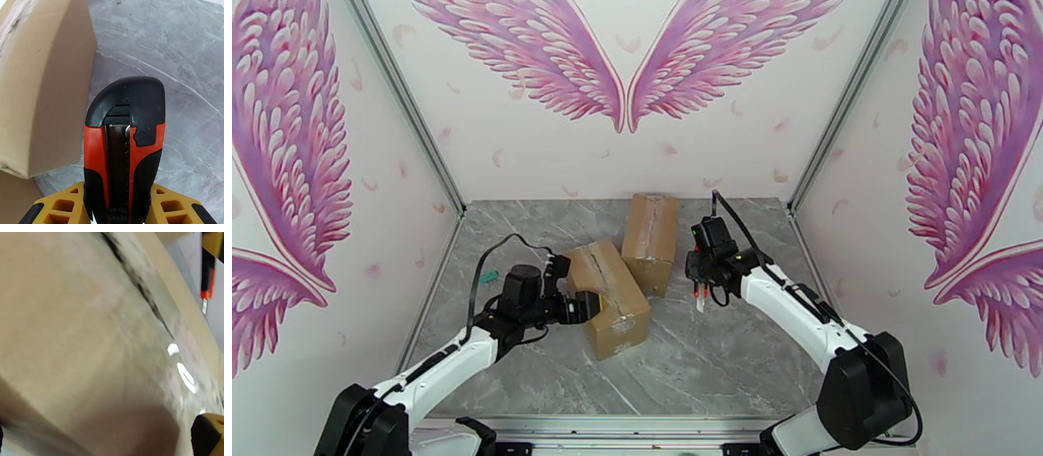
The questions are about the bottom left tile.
Estimate the gripper-frame move that brings the fingertips to the knife at pixel (x=207, y=268). Answer: Right by 14.0 cm; up by 1.6 cm; forward by 20.8 cm
